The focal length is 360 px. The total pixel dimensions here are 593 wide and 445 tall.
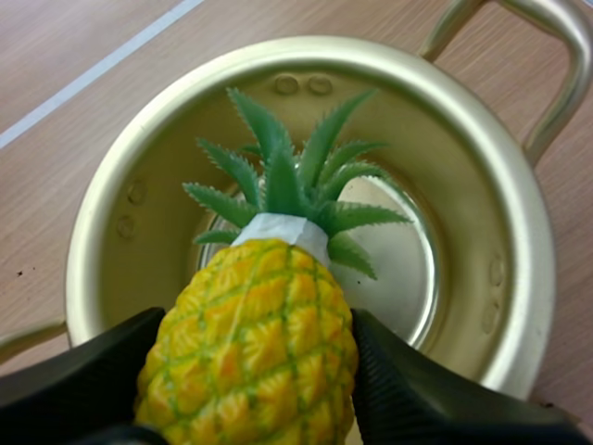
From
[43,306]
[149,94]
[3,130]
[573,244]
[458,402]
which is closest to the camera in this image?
[458,402]

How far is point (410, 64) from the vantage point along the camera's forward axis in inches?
4.73

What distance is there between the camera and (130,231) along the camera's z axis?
15.3 centimetres

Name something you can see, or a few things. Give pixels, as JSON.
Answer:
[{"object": "pineapple", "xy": [255, 344]}]

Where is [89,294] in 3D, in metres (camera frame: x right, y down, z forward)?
(-0.078, 0.025, 0.132)

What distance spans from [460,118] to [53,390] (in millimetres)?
124

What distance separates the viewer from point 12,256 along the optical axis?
23.2 centimetres

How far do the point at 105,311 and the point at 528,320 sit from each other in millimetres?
141

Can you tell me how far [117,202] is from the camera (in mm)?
145

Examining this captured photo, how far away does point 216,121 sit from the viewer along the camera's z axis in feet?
0.513

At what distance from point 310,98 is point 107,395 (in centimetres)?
12.4

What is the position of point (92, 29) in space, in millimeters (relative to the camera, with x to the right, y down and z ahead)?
(-160, -152, 274)

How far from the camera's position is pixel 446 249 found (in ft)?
0.520

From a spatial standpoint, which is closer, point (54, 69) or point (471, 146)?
point (471, 146)

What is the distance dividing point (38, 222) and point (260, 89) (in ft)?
0.613

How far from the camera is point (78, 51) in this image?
27.1 cm

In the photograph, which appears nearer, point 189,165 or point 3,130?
point 189,165

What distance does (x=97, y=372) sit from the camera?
8.0cm
